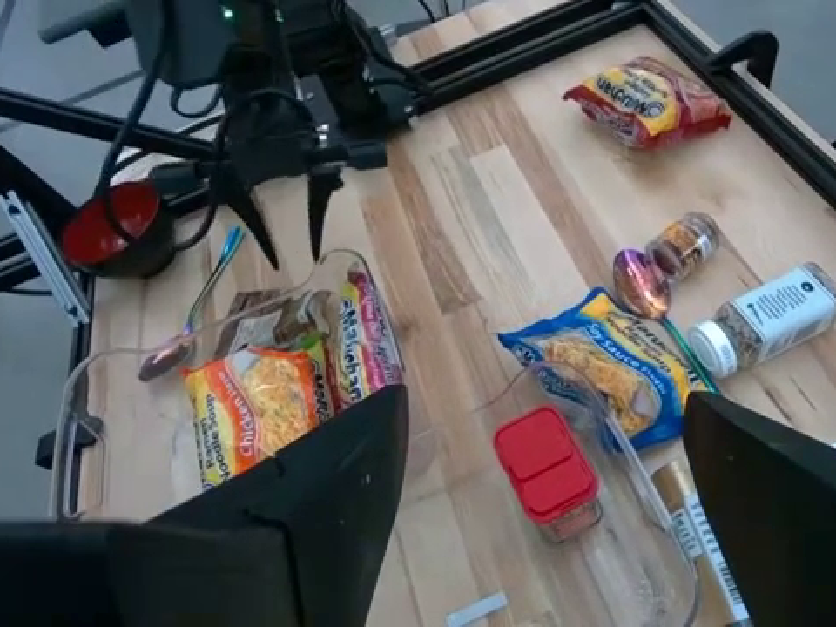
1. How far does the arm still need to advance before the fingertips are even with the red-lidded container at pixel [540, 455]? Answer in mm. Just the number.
203
